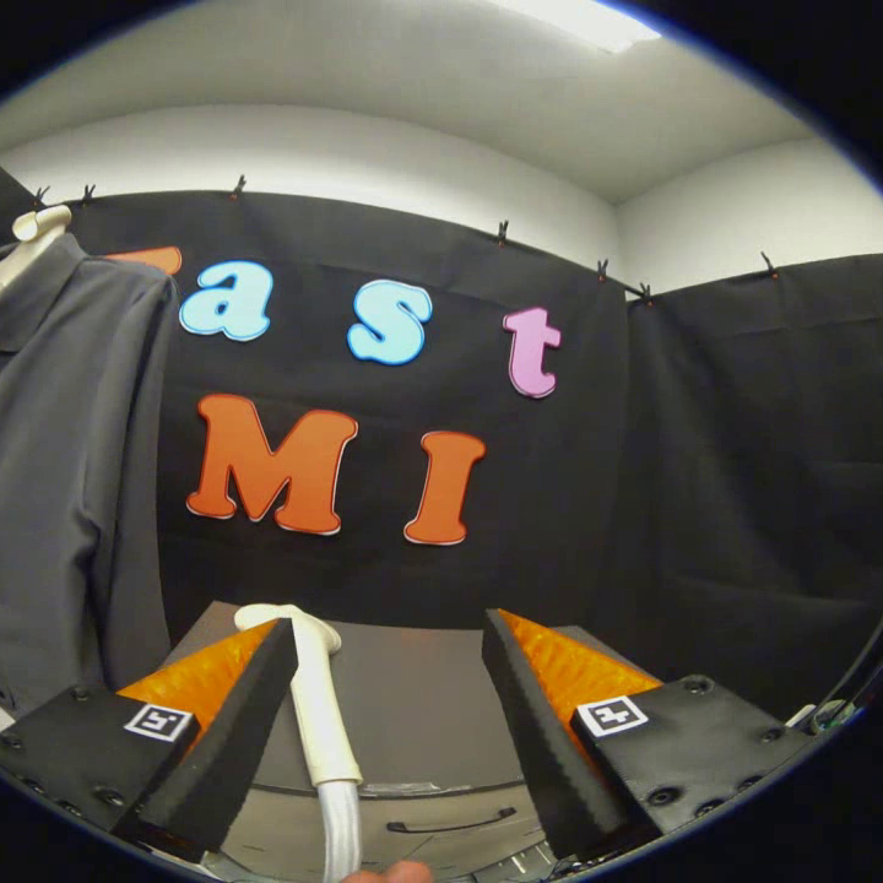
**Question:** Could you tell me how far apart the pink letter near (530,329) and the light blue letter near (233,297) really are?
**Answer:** The estimated distance from the light blue letter near (233,297) to the pink letter near (530,329) is 33.6 inches.

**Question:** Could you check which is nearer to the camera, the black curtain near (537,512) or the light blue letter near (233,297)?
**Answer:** Between the black curtain near (537,512) and the light blue letter near (233,297), the one closer to the camera is the light blue letter.

